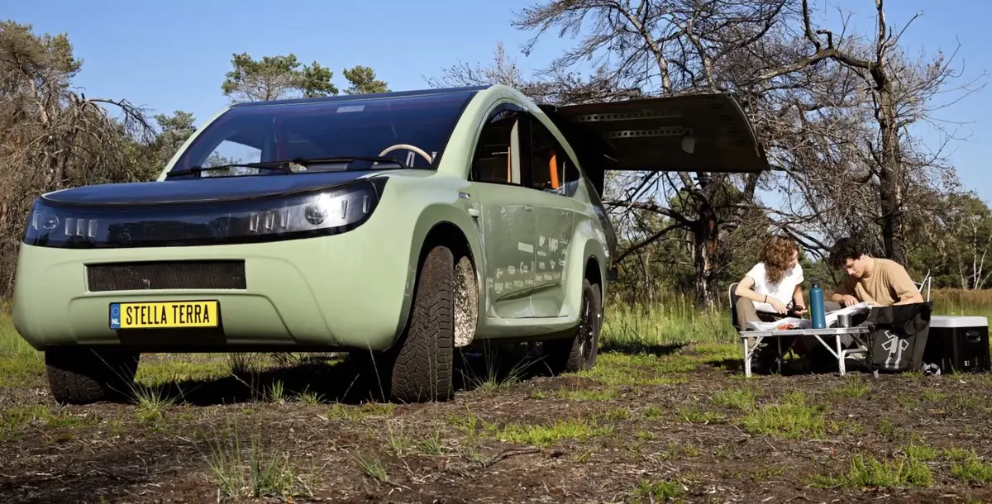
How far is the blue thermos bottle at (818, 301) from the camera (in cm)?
768.0
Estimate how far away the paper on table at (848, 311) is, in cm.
785.4
